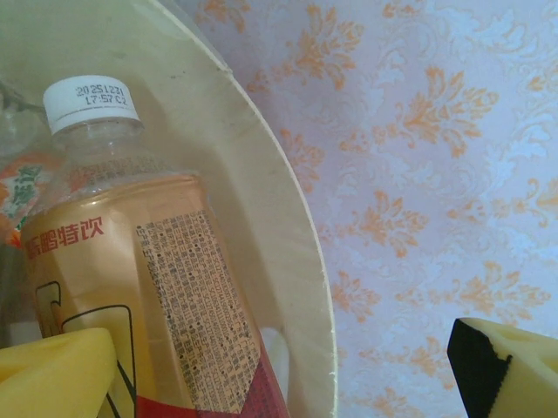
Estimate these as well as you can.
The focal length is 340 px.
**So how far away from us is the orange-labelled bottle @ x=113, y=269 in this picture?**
Roughly 99 millimetres

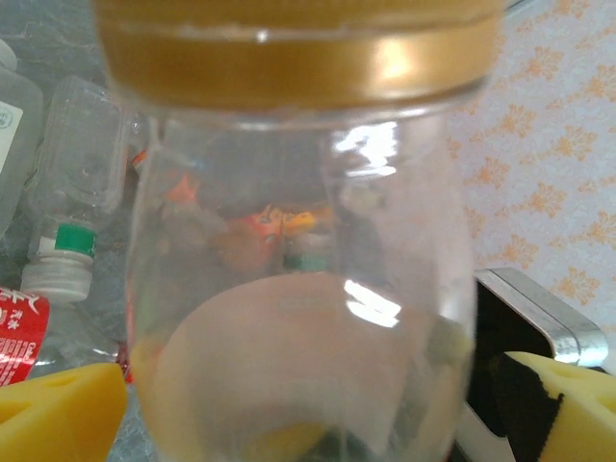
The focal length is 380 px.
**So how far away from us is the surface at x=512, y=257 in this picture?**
Roughly 630 millimetres

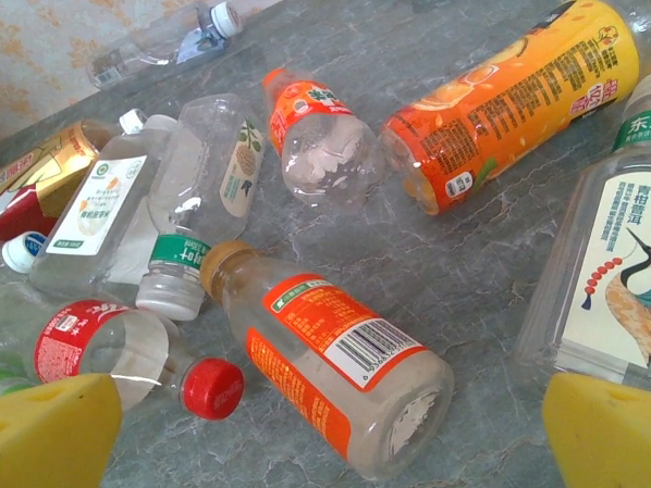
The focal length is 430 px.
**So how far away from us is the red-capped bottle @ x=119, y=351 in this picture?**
Roughly 243 millimetres

